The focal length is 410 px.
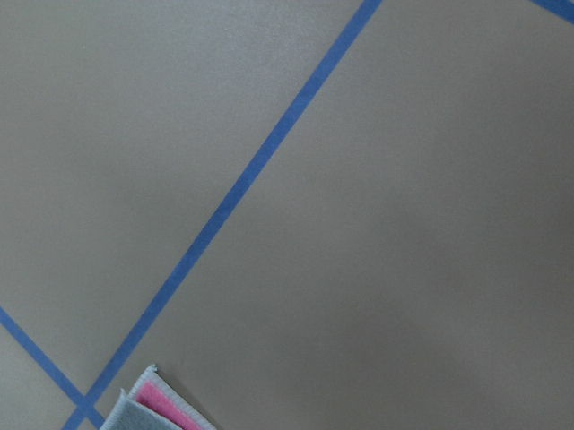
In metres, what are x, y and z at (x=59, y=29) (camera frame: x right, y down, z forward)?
(-0.181, -0.147, 0.328)

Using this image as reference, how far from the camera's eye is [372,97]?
260 millimetres

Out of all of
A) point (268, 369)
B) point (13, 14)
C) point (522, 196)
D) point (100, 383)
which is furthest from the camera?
point (13, 14)

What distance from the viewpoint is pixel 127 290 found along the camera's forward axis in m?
0.30

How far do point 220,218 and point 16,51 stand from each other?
0.756 ft

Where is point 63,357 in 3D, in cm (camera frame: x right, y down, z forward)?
(-17.1, 11.0, 31.5)

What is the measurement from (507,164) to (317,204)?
0.11 m

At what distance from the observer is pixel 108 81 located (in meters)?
0.31

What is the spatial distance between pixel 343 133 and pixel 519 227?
0.383 feet

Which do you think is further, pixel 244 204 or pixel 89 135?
pixel 89 135

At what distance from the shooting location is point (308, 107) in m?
0.27

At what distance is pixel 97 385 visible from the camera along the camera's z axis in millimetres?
306

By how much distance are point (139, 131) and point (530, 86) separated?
258mm

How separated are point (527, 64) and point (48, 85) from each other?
34.1cm

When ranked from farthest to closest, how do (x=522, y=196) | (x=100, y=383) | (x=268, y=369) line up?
(x=100, y=383)
(x=268, y=369)
(x=522, y=196)

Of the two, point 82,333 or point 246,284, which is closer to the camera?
point 246,284

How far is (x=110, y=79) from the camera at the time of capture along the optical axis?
0.31 metres

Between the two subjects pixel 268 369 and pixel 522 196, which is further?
pixel 268 369

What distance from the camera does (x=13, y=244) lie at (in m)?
0.33

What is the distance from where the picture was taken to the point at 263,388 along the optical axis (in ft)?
0.89

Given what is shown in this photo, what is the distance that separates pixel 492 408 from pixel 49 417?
314 mm

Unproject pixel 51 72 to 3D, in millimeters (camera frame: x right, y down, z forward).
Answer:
(-188, -113, 329)

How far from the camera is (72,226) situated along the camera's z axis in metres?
0.32
